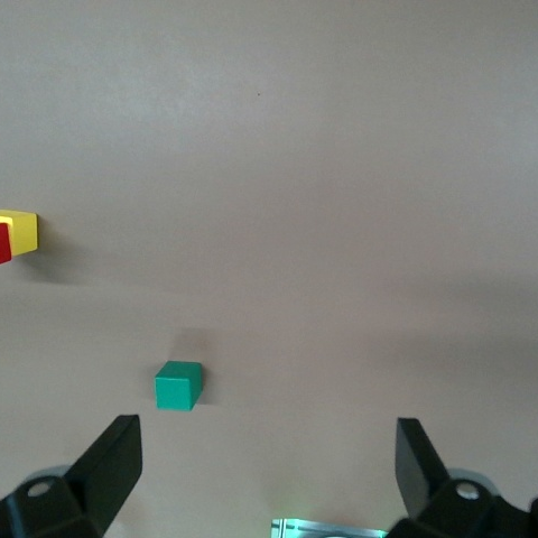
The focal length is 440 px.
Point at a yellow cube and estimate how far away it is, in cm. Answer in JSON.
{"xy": [11, 230], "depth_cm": 54.1}
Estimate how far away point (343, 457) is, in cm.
64.5
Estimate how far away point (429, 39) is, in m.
0.50
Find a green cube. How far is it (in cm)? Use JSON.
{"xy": [178, 387], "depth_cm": 58.1}
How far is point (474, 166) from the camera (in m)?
0.53
